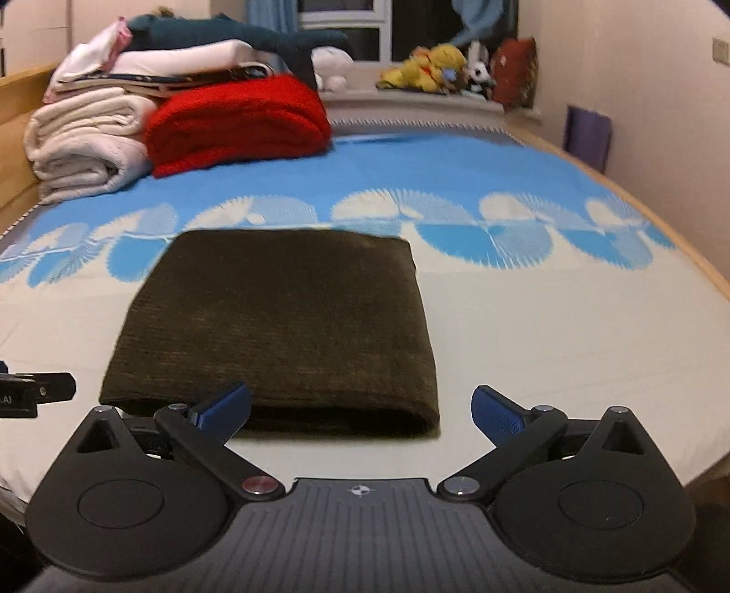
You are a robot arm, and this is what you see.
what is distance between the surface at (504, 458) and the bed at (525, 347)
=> approximately 33.8 centimetres
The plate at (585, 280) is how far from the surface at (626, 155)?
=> There isn't a plate in this view.
